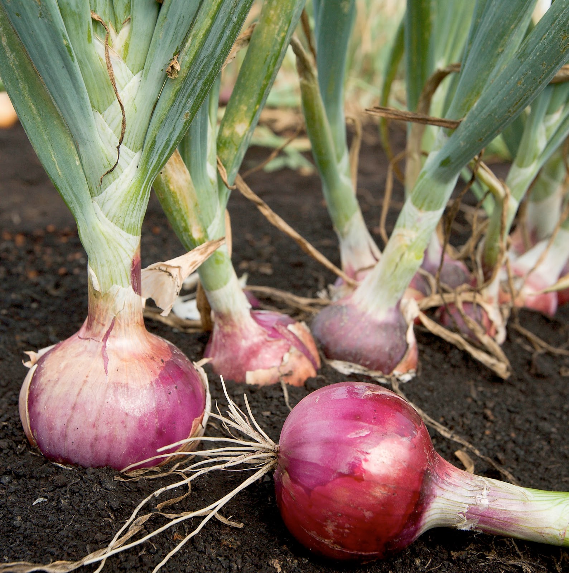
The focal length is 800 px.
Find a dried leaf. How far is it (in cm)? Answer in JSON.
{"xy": [173, 275], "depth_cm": 39.2}
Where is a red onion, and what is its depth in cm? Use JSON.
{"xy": [389, 481], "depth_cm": 34.3}
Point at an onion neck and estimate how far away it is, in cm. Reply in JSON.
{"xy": [115, 304], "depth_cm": 38.8}
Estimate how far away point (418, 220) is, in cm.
47.6
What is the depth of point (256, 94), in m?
0.425
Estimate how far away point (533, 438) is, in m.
0.481
